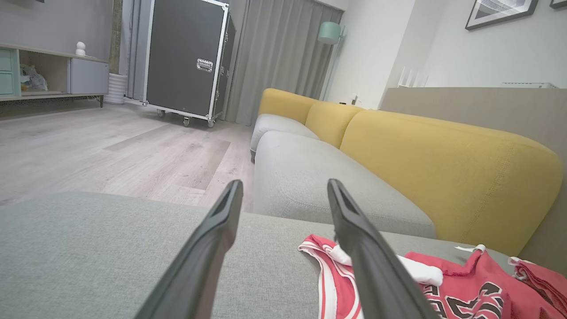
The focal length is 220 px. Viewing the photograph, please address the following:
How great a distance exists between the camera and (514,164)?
1.991ft

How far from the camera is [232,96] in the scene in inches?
132.70

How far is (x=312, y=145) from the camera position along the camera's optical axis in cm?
122.2

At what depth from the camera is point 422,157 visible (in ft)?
2.908

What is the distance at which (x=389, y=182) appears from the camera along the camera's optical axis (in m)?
1.043

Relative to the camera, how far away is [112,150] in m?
1.365

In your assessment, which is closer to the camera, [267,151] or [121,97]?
[267,151]

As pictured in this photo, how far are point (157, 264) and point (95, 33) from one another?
329.1 cm

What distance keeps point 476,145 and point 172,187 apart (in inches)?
52.00

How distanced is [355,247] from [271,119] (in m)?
2.150

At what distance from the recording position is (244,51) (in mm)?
3203

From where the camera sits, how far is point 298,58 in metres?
3.341

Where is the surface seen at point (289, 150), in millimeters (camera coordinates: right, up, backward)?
(24, 90, -1022)

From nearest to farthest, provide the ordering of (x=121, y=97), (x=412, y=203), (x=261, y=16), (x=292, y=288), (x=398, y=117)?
(x=292, y=288) < (x=412, y=203) < (x=398, y=117) < (x=121, y=97) < (x=261, y=16)

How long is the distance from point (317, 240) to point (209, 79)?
2376mm

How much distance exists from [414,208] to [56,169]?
160.3 cm

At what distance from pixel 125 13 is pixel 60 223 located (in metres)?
3.753

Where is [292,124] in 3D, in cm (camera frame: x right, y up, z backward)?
(8.8, 46.5, -220.4)

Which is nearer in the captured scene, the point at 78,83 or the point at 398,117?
the point at 398,117

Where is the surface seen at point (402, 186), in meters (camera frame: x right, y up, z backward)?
(0.522, -0.074, -0.950)

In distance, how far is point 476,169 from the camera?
67.0 cm

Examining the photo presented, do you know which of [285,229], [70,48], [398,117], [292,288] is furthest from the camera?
[70,48]

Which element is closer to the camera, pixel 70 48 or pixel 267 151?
pixel 267 151
